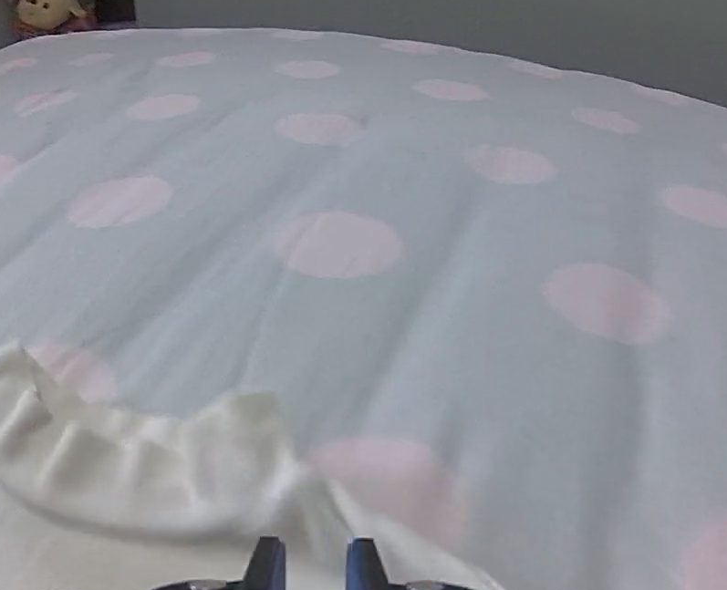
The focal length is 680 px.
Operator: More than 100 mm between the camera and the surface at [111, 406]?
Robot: Yes.
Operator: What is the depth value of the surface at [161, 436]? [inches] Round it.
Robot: It's about 10 in away.
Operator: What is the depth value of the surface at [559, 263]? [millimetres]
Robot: Estimated at 380 mm.
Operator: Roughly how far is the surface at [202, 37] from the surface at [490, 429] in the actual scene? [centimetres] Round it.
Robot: It comes to 74 cm.
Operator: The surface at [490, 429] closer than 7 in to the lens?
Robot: No.
